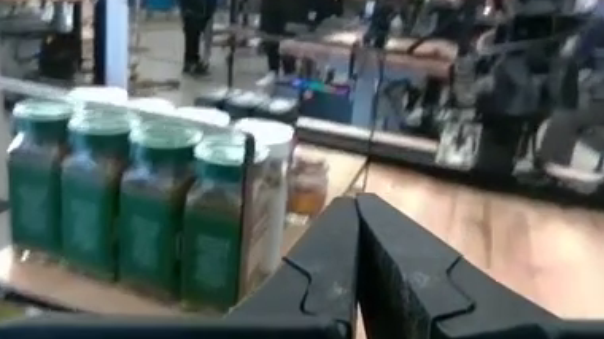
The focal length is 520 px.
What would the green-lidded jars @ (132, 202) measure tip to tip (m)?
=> 0.100 m
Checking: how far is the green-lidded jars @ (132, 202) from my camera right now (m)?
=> 0.299 m
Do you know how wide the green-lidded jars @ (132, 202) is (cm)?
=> 3.9 cm
